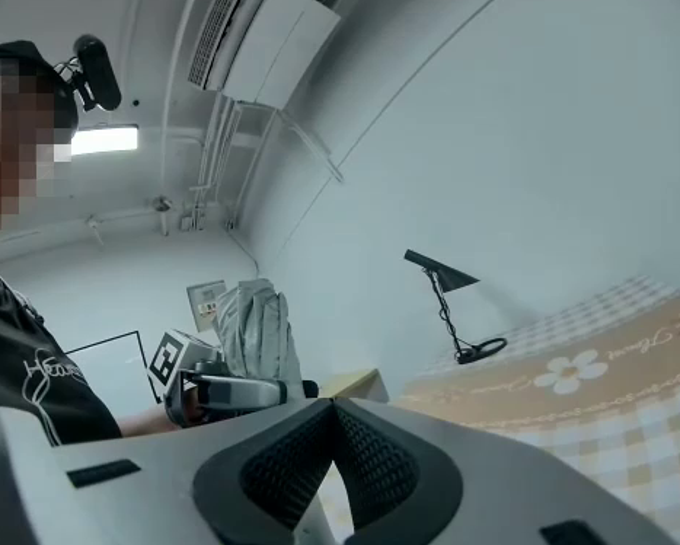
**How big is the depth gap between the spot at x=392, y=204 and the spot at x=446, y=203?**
Around 0.23 metres deeper.

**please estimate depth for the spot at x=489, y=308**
It's roughly 0.97 metres from the lens.

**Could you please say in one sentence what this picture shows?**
A person in a black top and cap is at the left of a white-walled room, with a gripper in the foreground and a black lamp on a cloth-covered surface at the right.

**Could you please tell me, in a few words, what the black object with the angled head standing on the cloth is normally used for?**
Lighting a work area

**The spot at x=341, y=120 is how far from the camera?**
The depth is 1.45 metres.

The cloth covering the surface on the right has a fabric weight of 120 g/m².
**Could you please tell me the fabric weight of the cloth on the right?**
The cloth has a fabric weight of 120 g/m².

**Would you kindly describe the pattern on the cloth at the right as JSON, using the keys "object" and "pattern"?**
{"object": "cloth", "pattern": "checks with a white flower and lettering on a tan band"}

